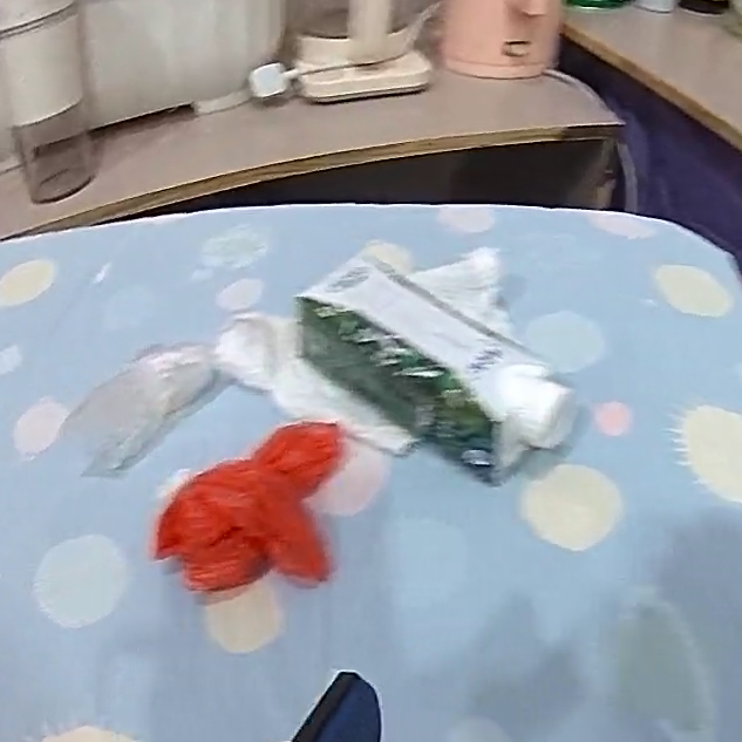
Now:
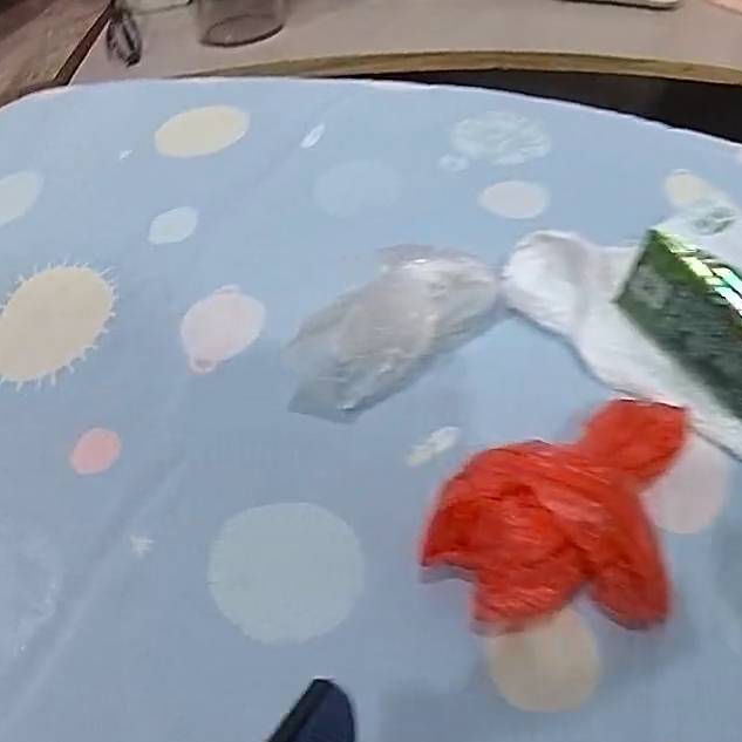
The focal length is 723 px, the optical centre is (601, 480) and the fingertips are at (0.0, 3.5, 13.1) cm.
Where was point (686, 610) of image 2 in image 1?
[349, 570]
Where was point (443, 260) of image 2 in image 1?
[170, 352]
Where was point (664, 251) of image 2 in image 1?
[311, 311]
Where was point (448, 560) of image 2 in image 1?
[169, 553]
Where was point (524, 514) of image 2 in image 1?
[200, 509]
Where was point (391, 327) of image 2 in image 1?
[136, 406]
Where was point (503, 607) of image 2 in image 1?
[202, 578]
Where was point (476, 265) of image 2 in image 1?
[194, 350]
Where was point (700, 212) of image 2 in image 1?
[338, 275]
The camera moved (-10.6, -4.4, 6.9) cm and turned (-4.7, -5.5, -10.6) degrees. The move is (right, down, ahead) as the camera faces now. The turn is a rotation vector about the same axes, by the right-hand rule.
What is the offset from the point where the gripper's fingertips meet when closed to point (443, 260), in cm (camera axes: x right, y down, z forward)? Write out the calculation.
Same point in image 1: (170, 352)
Lens distortion: too large to triangulate
Depth ≈ 23.6 cm
Right of the camera ≈ -5.4 cm
Down from the camera ≈ -7.5 cm
Offset = (right, down, depth) - fingertips = (-5.4, -7.5, 23.6) - (0.0, 3.5, 13.1) = (-5.4, -11.0, 10.5) cm
Between the fingers? no
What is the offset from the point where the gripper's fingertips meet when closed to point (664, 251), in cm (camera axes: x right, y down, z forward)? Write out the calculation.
Same point in image 1: (311, 311)
Lens distortion: too large to triangulate
Depth ≈ 23.8 cm
Right of the camera ≈ 2.1 cm
Down from the camera ≈ -7.8 cm
Offset = (right, down, depth) - fingertips = (2.1, -7.8, 23.8) - (0.0, 3.5, 13.1) = (2.1, -11.3, 10.7) cm
Between the fingers? no
